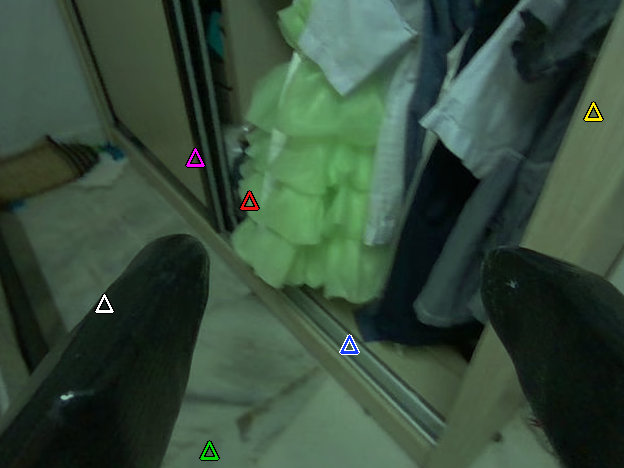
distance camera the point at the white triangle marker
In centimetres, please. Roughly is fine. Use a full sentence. The range from the camera to the point at the white triangle marker is 7 centimeters.
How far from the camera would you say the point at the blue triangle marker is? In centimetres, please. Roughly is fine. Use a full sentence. The point at the blue triangle marker is at a depth of 86 centimeters.
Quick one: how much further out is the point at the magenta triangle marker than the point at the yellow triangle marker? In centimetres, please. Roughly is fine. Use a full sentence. The camera's distance to the point at the magenta triangle marker is greater than its distance to the point at the yellow triangle marker by 74 centimeters.
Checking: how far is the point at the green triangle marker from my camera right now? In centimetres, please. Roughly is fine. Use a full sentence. The point at the green triangle marker sits 79 centimeters from the camera.
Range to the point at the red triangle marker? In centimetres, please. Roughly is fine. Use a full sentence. From the look of it, the point at the red triangle marker is 80 centimeters from the camera.
